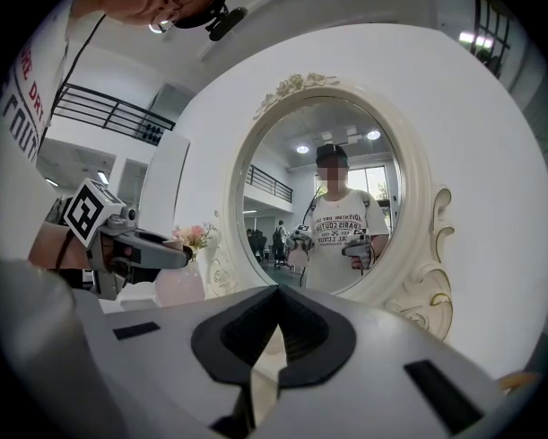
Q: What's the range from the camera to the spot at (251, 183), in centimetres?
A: Maybe 44.9 centimetres.
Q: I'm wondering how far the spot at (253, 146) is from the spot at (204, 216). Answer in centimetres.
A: roughly 36.6 centimetres
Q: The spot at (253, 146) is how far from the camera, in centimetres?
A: I'd estimate 45.9 centimetres.
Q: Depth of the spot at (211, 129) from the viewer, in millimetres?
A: I'd estimate 748 millimetres.
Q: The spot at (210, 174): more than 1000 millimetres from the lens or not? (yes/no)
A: No.
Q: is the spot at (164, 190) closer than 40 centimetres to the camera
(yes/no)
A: No.
